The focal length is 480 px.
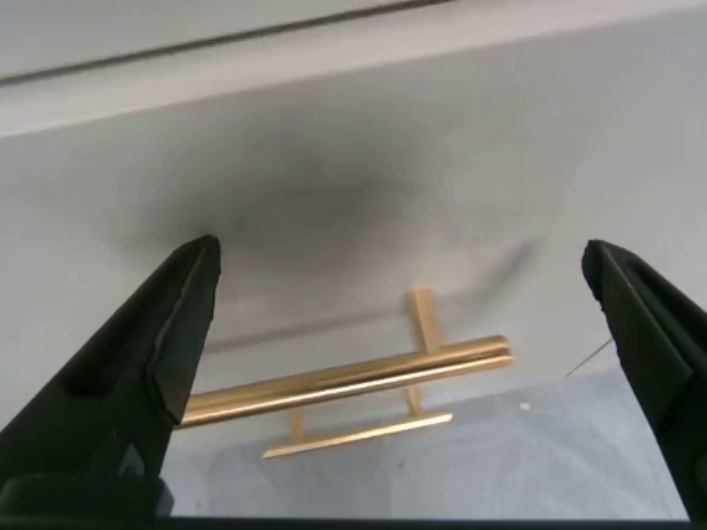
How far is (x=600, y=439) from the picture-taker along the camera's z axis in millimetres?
569

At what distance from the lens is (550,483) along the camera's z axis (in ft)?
1.830

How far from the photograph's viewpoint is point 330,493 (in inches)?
23.41

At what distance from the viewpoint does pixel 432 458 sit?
0.592m

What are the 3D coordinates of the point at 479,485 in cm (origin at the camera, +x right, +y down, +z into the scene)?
(15.0, 26.2, 56.9)

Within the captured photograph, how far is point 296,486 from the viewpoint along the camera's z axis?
0.605 metres

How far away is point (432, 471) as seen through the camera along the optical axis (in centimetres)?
58.5

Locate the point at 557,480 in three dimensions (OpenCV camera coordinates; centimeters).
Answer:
(23.9, 25.3, 55.7)

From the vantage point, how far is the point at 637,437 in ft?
1.850

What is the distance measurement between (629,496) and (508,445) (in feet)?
0.463

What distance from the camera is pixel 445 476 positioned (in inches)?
22.83

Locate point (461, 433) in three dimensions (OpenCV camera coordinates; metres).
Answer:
(0.135, 0.210, 0.598)

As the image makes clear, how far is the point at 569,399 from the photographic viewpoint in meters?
0.595
